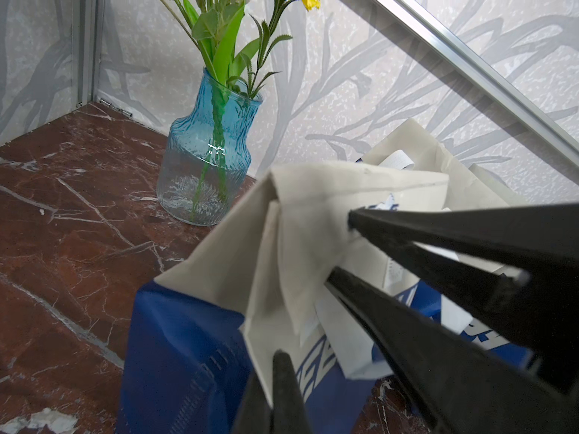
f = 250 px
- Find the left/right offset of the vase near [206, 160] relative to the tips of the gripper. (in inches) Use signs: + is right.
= -3.6
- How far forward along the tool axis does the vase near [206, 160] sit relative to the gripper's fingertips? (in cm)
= 27.7
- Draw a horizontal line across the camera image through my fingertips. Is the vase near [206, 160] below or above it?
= above
